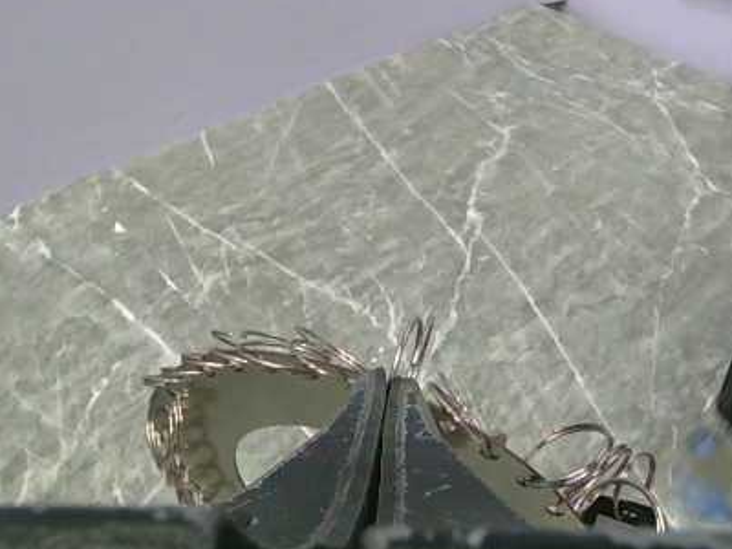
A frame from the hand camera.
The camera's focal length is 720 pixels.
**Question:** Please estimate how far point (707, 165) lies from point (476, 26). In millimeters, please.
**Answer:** 355mm.

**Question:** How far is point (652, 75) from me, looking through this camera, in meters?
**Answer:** 0.764m.

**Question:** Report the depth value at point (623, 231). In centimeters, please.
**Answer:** 57.3cm.

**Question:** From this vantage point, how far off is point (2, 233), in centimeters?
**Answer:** 61.5cm.

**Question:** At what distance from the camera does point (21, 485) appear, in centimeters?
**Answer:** 43.2cm.

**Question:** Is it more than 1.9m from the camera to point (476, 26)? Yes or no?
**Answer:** No.

